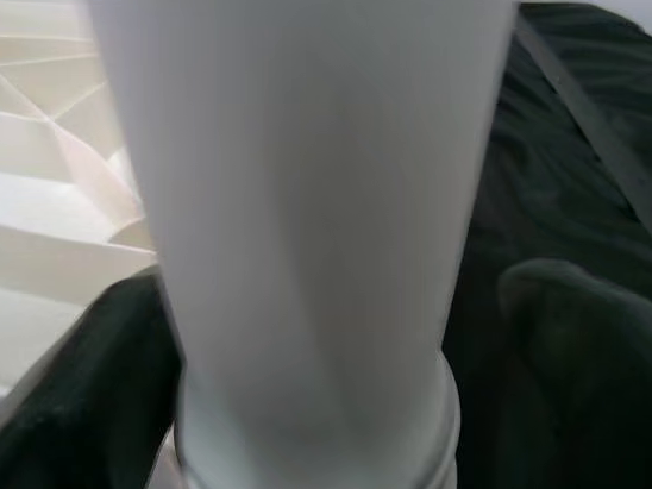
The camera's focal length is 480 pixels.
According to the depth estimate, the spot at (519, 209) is 0.18 m from the camera.
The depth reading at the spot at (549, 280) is 0.08 m.
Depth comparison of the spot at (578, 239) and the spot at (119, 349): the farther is the spot at (578, 239).
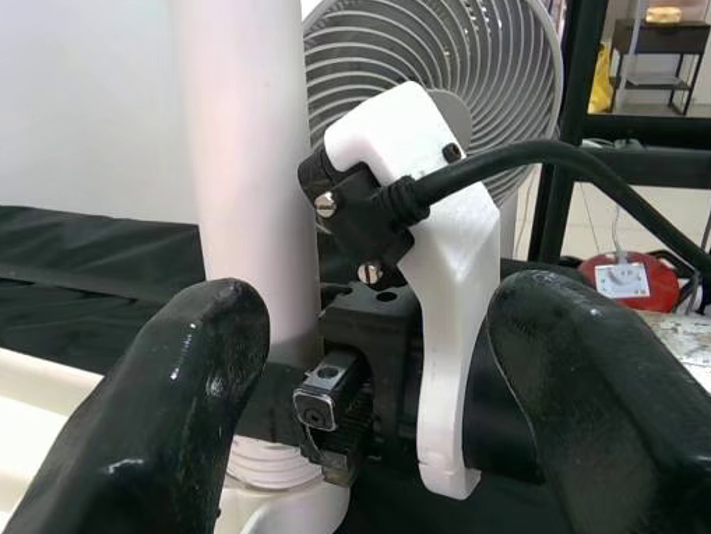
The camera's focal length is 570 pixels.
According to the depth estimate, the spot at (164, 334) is 0.07 m from the camera.
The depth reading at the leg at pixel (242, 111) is 0.16 m.
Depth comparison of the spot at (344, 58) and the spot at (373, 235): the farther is the spot at (344, 58).
